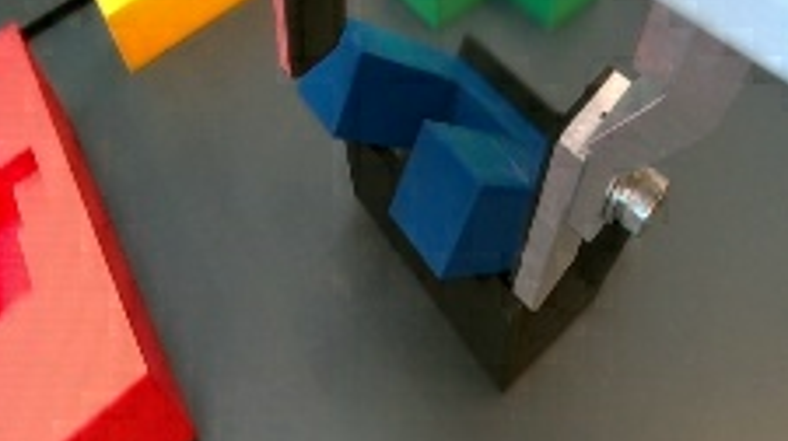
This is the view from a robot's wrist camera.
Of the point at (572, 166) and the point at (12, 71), the point at (12, 71) is lower.
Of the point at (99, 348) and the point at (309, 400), the point at (99, 348) is higher.
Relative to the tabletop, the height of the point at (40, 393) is 2 inches.
